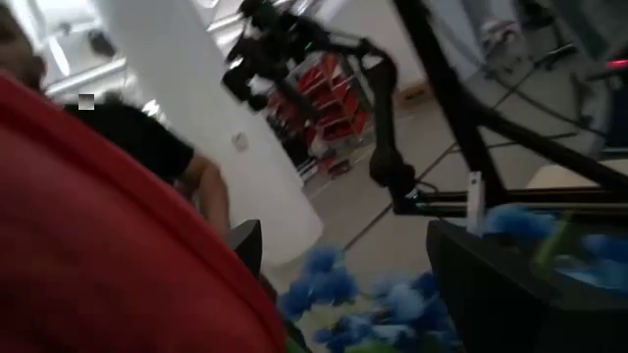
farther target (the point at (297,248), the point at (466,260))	The point at (297,248).
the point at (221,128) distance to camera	8.8 feet.
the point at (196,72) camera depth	8.7 feet.
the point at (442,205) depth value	2.3 feet.
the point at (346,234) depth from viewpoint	9.2 feet.
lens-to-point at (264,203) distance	9.4 feet.
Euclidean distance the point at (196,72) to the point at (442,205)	8.2 feet.
